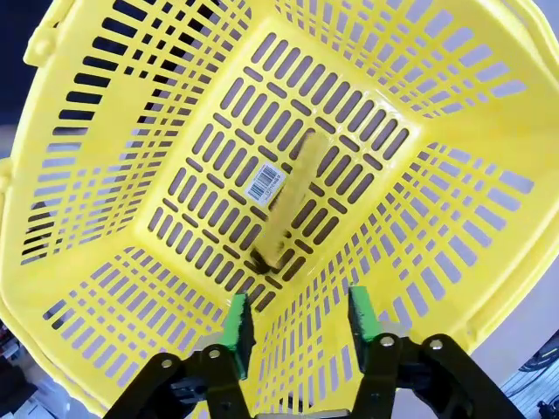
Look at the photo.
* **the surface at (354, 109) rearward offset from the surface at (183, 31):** 3.3 in
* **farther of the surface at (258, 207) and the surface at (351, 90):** the surface at (258, 207)
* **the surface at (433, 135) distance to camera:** 9.6 in
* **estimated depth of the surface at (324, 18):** 7.9 in
